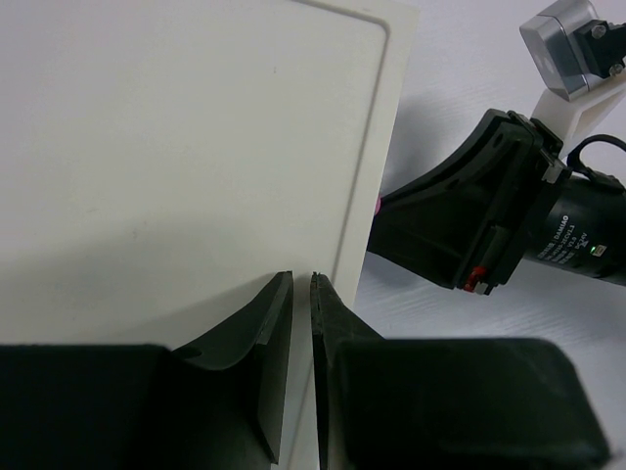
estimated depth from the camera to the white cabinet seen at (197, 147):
144 mm.
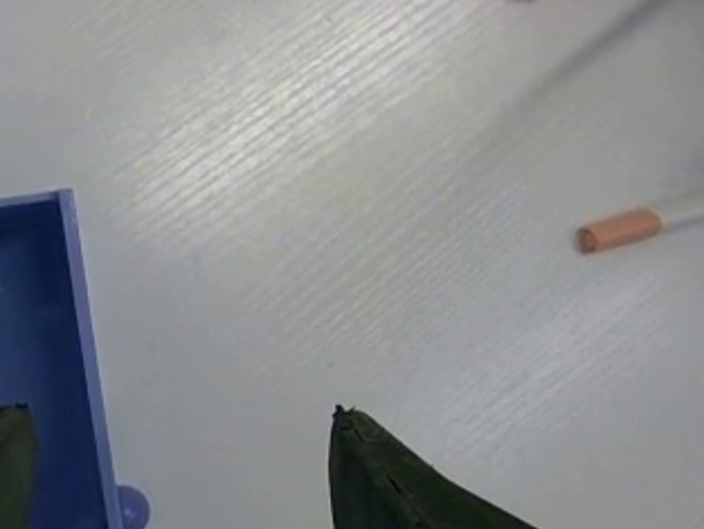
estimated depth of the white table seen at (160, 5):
339 mm.
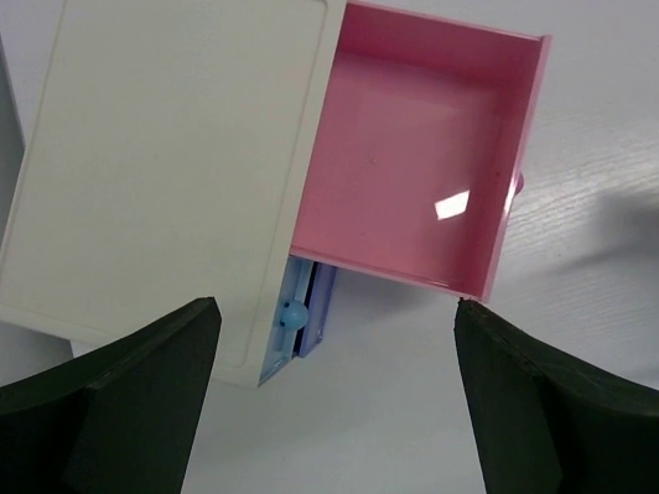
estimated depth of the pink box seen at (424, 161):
328 mm.
